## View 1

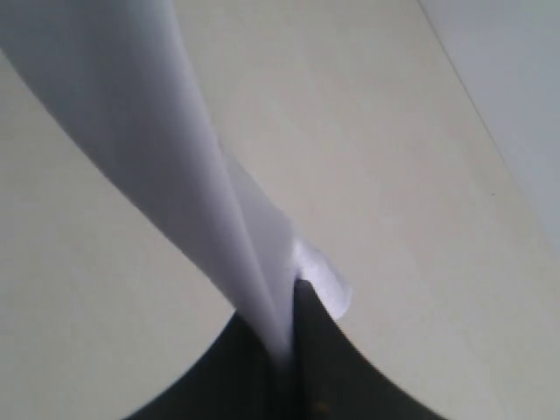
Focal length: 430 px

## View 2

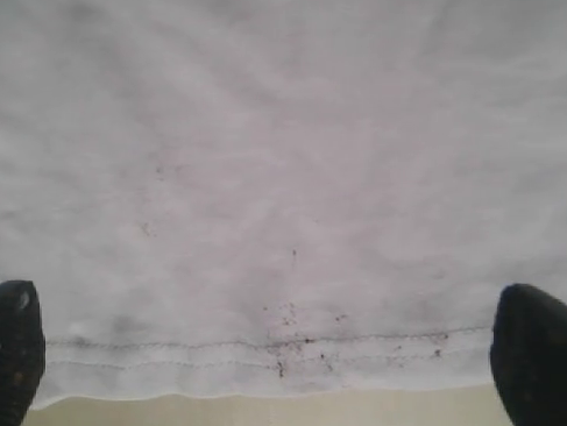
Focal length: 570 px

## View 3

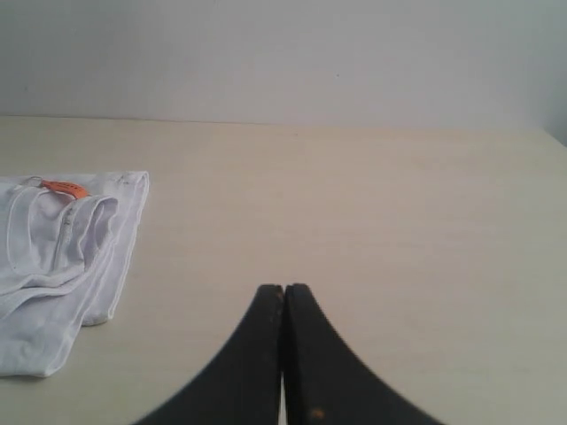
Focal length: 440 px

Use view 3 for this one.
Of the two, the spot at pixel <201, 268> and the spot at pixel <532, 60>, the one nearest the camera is the spot at pixel <201, 268>.
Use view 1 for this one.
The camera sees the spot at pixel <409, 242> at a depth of 16.9 inches.
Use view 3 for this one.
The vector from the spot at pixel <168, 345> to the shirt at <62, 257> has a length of 5.7 inches.
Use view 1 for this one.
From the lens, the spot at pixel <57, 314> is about 12.8 inches away.
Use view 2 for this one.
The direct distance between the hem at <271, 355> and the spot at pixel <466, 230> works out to 2.9 inches.
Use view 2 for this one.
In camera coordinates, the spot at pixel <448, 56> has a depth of 6.0 inches.
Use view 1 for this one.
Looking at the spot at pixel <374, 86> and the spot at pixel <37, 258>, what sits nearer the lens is the spot at pixel <37, 258>.
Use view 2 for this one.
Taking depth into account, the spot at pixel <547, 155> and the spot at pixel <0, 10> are 6.2 inches apart.
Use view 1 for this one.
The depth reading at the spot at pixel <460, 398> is 16.8 inches.
